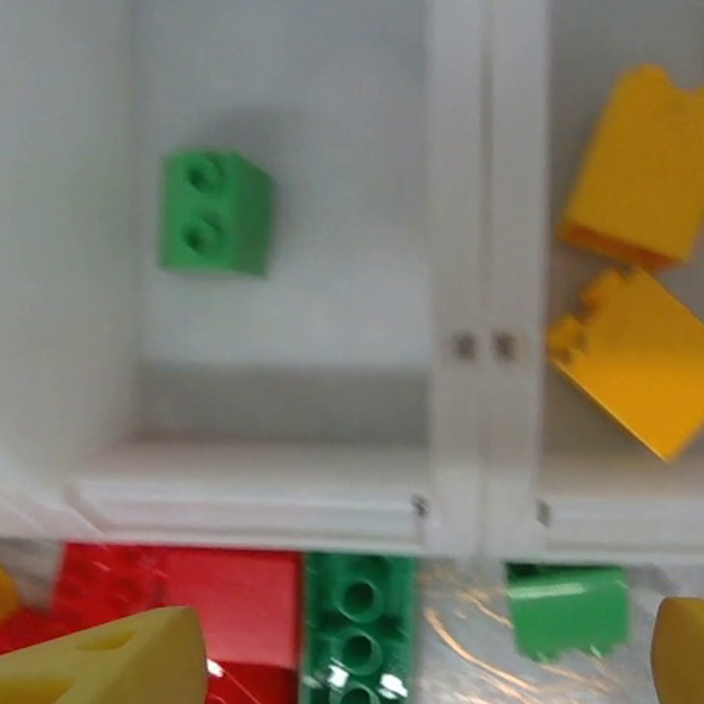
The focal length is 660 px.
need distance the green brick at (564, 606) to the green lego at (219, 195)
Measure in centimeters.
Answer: It's about 14.5 centimeters.
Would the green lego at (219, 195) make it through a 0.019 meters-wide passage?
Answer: no
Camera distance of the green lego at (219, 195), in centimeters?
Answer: Roughly 17.8 centimeters from the viewpoint.
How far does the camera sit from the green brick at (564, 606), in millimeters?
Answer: Roughly 177 millimeters.
